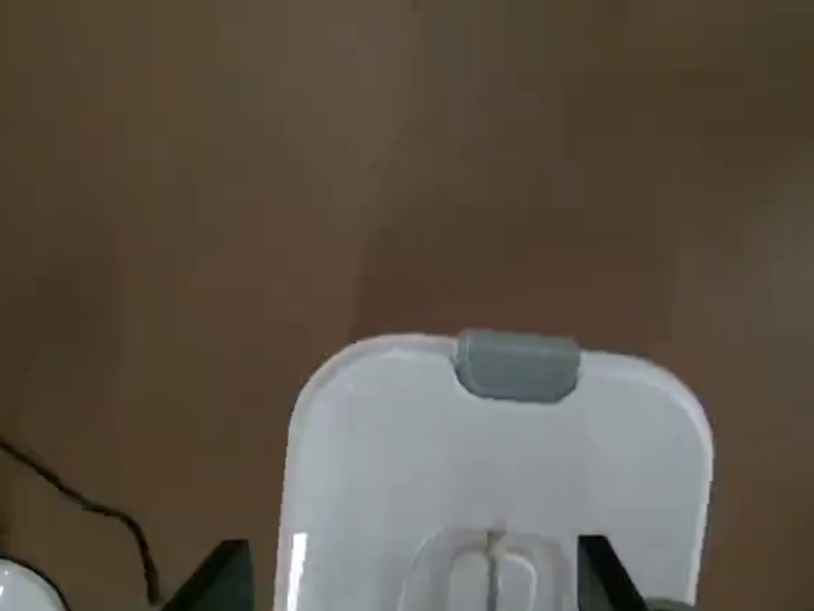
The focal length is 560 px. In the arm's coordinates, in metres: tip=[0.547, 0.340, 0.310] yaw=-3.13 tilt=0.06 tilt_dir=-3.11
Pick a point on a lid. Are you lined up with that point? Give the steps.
Lid: pixel (452, 464)
Going straight down, the gripper lands at: (417, 418)
Offset right in the picture ≈ 0.019 m
Offset up in the picture ≈ -0.025 m
Picture right, in the arm's axes = (cos(yaw), sin(yaw)) = (cos(-3.13), sin(-3.13)) = (-1.000, -0.012)
Picture up, in the arm's axes = (-sin(yaw), cos(yaw)) = (0.012, -1.000)
Move = offset right · picture right + offset up · picture up = 0.019 · (-1.000, -0.012) + (-0.025) · (0.012, -1.000) = (-0.019, 0.025) m
Goal = tip + move = (0.547, 0.340) + (-0.019, 0.025) = (0.528, 0.365) m
Length of the move = √((-0.019)² + 0.025²) = 0.031 m
Lined up (within 0.02 m)? 0.031 ≥ 0.02, so no
